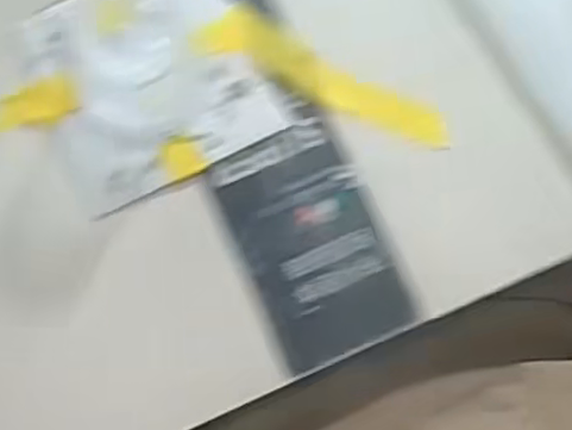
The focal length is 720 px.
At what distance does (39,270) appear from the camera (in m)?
0.293

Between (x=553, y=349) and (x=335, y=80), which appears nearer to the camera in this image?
(x=335, y=80)

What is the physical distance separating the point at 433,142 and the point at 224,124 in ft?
0.284

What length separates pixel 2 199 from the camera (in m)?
0.292

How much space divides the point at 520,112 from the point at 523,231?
0.049m

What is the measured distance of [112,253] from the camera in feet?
0.971

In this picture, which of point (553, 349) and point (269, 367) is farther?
point (553, 349)

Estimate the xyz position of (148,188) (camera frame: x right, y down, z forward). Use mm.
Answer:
(-57, -11, 296)

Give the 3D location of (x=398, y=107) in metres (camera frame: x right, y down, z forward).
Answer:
(0.046, -0.045, 0.308)

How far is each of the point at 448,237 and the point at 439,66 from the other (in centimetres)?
7.1

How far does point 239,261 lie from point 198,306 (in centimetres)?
2.5

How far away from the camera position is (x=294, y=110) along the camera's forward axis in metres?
0.304

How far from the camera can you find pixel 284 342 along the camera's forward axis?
301 mm

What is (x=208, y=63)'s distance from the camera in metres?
0.295

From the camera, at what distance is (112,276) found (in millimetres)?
296

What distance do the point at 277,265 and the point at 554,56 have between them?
0.470 feet

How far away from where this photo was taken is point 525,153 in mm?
312

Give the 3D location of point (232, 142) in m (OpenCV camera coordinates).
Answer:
(-0.022, -0.030, 0.299)

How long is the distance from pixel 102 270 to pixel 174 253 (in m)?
0.031

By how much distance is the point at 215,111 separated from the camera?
0.295 metres

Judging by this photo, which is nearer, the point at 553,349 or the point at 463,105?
the point at 463,105
